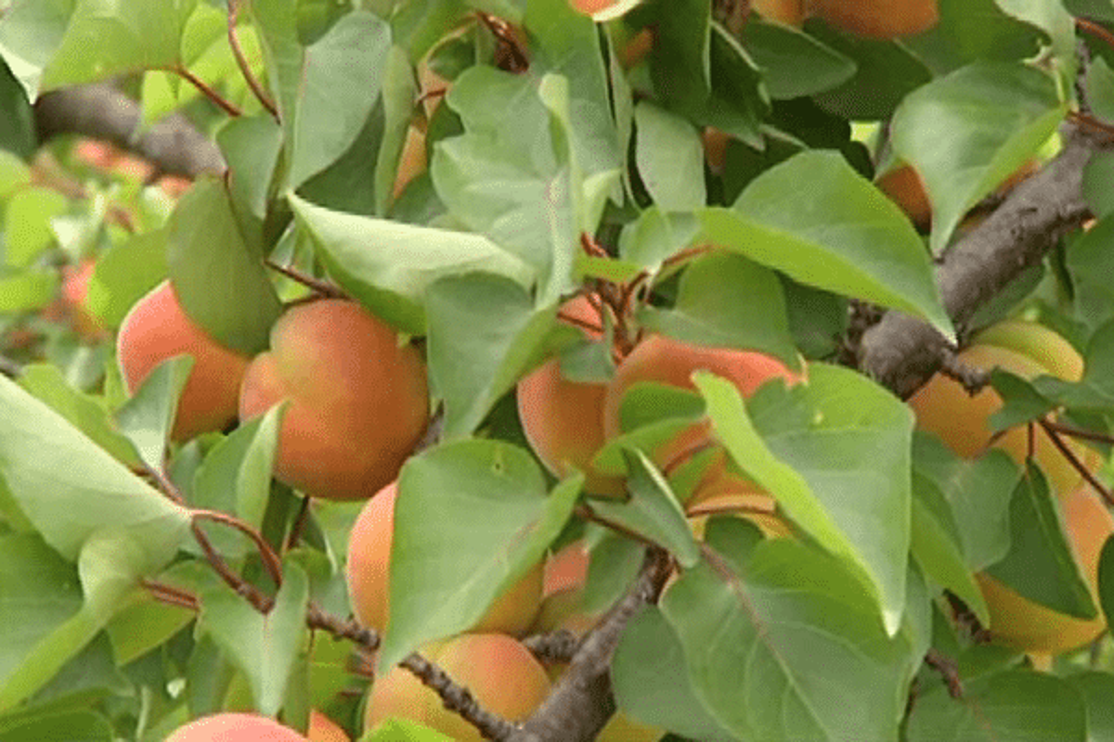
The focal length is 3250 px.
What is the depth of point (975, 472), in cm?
88.8
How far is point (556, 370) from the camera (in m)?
0.798
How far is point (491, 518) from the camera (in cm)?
74.5
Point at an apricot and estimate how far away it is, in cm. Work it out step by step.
Location: (338, 399)
Edge pixels: (312, 303), (366, 496)
Apparent size = √((366 − 312)² + (496 − 303)²) = 200 px
Real size ≈ 5.2 cm
Distance from the camera = focal length × real size ÷ apparent size = 3250 × 5.2 ÷ 200 = 84.5 cm
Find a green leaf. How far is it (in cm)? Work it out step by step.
Location: (830, 466)
Edge pixels: (708, 373), (905, 592)
Apparent size = √((905 − 708)² + (592 − 373)²) = 295 px
Real size ≈ 6.5 cm
Distance from the camera = focal length × real size ÷ apparent size = 3250 × 6.5 ÷ 295 = 71.6 cm
